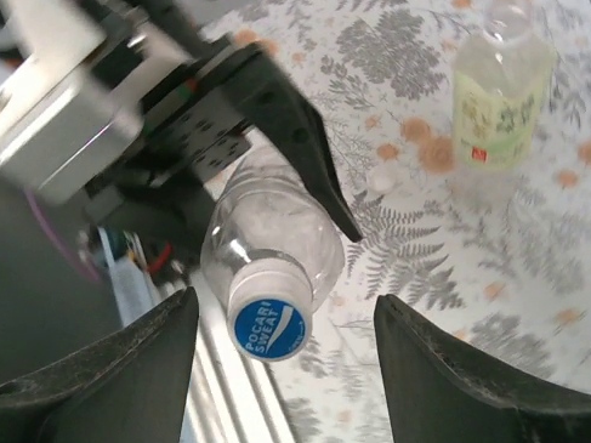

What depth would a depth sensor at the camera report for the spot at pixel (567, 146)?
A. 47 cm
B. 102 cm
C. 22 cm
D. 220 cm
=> A
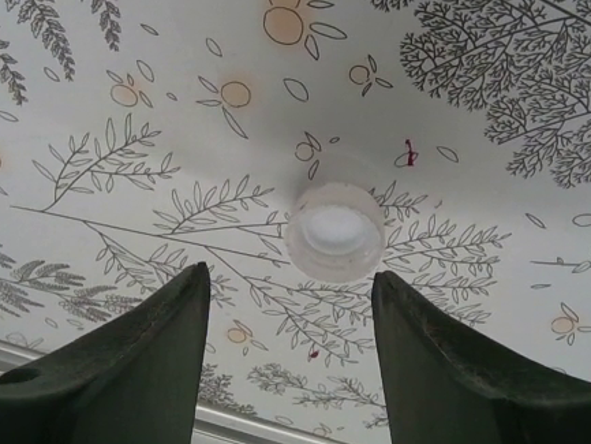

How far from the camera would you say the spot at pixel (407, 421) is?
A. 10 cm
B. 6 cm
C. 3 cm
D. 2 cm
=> A
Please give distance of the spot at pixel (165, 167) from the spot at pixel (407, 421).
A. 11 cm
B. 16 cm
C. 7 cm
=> A
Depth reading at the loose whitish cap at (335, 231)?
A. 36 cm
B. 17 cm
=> B
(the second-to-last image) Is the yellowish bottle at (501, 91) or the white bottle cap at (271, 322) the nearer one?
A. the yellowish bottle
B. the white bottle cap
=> B
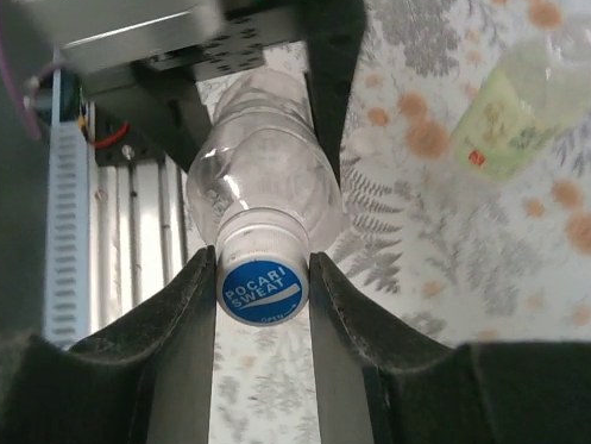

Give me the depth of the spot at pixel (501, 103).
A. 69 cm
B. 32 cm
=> B
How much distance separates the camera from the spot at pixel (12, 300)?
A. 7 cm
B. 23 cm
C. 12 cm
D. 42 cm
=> D
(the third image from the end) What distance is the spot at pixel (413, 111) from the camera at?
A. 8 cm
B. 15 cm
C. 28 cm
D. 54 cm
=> D
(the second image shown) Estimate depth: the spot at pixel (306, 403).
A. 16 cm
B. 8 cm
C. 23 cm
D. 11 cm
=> C
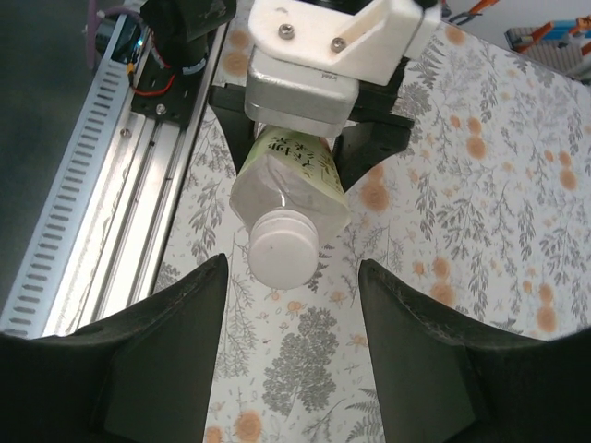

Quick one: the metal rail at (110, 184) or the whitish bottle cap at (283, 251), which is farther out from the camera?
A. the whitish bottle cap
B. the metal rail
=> B
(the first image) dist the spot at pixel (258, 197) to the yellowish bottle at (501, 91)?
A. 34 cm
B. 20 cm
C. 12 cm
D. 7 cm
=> B
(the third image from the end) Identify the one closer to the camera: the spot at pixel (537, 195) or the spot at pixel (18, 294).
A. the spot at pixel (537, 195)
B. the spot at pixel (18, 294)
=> A
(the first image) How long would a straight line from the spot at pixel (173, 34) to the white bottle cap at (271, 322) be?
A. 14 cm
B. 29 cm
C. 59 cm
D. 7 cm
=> A
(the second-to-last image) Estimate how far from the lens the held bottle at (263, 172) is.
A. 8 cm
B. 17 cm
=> B
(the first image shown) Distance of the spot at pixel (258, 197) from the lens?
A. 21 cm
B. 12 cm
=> A
